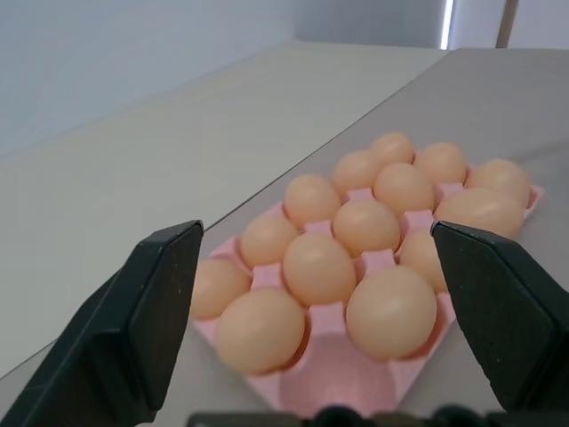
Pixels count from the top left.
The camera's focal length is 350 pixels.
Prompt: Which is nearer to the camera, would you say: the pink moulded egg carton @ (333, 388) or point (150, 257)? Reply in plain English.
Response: That's point (150, 257).

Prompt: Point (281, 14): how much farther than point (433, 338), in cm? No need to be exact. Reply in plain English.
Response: About 65 cm.

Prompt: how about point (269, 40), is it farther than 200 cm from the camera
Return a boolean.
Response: False

